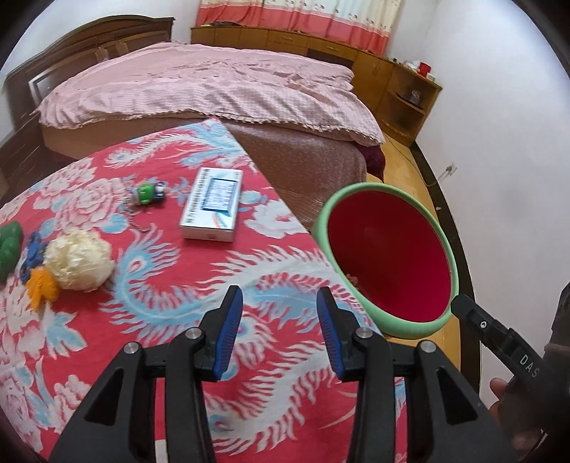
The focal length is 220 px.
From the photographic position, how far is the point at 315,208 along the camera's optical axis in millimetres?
693

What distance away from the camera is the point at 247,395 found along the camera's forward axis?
0.125 meters

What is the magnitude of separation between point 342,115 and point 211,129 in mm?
403

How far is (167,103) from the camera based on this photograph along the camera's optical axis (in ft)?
1.858

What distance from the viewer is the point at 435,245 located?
1.025ft

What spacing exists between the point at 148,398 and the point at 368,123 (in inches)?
28.77

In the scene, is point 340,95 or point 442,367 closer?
point 442,367

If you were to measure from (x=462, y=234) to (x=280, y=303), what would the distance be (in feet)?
4.424

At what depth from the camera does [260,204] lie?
0.237 metres

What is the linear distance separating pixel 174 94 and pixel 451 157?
1.749m

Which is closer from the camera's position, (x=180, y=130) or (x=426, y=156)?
(x=180, y=130)

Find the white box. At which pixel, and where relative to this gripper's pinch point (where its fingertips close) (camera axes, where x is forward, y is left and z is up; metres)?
(212, 203), offset (0.070, 0.066, 0.065)

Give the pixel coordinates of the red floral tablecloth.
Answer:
(171, 320)

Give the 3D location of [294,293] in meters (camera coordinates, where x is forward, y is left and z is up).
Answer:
(0.181, -0.010, -0.049)

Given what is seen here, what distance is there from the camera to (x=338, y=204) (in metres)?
0.309

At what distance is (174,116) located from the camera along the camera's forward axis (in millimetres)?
562

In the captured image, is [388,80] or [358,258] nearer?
[358,258]

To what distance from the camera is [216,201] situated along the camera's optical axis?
203 mm

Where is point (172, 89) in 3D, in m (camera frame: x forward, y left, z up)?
(0.585, 0.393, 0.527)
